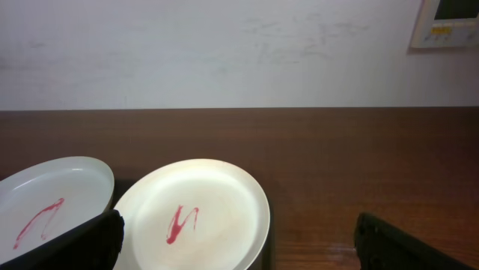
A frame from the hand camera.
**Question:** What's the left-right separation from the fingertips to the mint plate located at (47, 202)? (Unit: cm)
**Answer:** Maybe 26.9 cm to the left.

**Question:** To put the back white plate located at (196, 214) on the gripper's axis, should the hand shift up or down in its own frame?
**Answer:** Move down.

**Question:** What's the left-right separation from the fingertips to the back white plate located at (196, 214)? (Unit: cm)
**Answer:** Maybe 5.4 cm to the left.

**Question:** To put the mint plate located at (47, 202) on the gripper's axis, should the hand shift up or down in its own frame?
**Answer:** It's down.

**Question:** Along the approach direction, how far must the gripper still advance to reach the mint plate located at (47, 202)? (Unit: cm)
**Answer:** 19.4 cm or so.

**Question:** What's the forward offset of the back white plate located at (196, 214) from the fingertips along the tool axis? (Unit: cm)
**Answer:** Looks like 17.0 cm.

